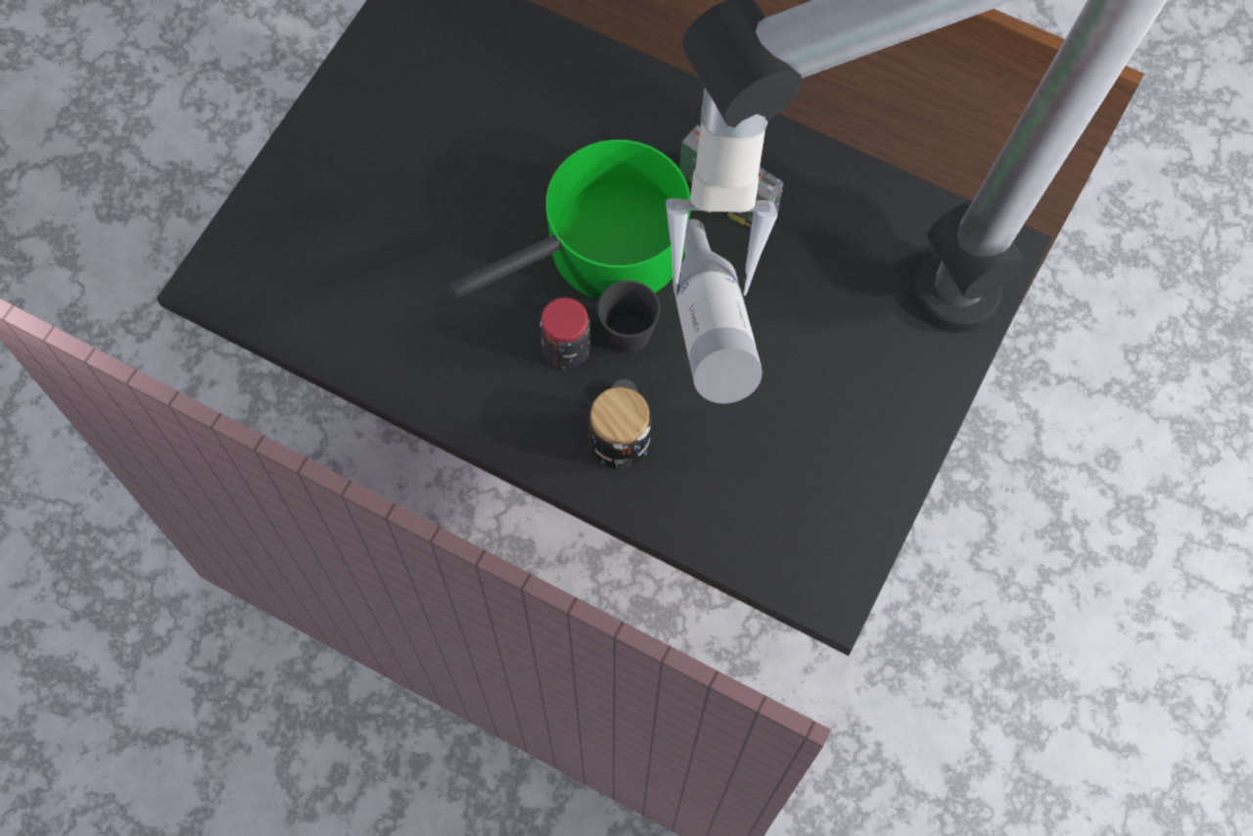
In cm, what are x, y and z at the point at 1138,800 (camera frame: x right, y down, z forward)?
(89.9, 67.1, 287.5)

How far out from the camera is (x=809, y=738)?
1.740 meters

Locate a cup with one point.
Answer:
[628, 314]

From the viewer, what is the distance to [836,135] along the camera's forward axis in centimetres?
268.5

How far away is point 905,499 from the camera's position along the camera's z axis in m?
2.226

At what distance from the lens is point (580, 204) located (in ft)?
7.824

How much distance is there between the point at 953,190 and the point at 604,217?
0.632 m

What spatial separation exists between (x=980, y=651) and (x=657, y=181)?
114.6 centimetres

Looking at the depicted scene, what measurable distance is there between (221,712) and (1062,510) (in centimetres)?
158.5

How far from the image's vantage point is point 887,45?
1.691 metres

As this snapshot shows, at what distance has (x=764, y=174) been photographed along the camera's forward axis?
7.560ft

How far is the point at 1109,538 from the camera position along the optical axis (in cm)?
305.1

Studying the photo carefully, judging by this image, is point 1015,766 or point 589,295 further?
point 1015,766

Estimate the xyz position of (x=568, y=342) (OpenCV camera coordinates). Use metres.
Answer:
(-0.079, -0.102, 2.208)

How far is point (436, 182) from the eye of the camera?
7.875 feet

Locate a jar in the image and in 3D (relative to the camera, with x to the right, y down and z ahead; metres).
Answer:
(620,428), at (-0.008, 0.013, 2.149)

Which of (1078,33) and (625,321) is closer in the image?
(1078,33)

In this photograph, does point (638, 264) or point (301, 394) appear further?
point (301, 394)

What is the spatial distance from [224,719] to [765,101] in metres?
1.707
